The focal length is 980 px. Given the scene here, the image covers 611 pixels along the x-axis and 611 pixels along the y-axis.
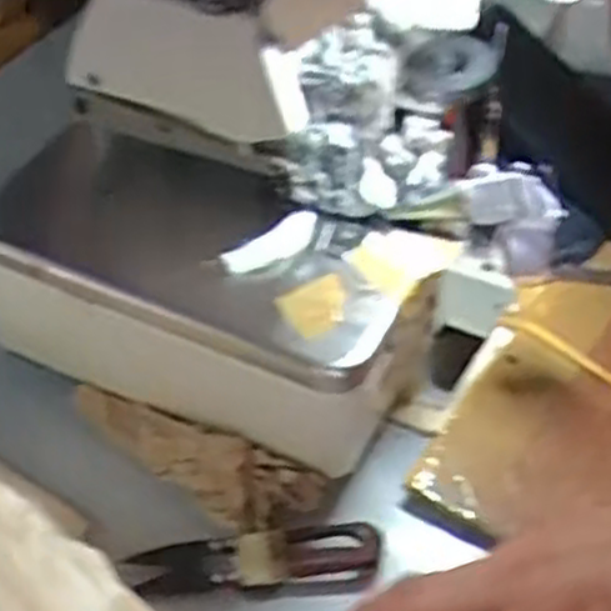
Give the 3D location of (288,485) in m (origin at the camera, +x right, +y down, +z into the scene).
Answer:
(-0.008, 0.083, 0.454)

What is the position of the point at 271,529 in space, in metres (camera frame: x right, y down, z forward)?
(-0.016, 0.104, 0.457)

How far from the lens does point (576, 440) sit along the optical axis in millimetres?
494

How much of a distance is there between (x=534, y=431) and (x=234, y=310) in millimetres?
162

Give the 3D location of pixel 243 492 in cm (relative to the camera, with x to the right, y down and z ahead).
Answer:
(-3.0, 8.8, 46.2)

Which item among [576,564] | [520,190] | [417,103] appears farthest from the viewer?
[417,103]

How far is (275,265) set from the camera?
456 mm

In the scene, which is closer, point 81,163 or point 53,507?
point 53,507

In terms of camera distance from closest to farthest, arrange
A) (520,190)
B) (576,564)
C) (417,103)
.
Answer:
(576,564), (520,190), (417,103)

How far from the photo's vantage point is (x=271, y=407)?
0.484 m

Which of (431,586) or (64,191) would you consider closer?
(431,586)

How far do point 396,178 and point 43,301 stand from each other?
19.2 centimetres

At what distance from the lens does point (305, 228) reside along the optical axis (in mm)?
469

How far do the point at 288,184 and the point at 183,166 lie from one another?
0.056 m

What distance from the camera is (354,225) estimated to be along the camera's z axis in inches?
18.71

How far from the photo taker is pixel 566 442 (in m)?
0.492

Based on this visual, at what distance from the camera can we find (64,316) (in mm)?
479

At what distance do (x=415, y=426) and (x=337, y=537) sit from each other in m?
0.079

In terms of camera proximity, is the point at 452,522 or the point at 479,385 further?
the point at 479,385

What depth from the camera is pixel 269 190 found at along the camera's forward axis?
19.10 inches

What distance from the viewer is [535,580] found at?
36.0cm

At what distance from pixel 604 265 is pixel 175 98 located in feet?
0.856

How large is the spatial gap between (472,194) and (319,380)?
0.371 ft
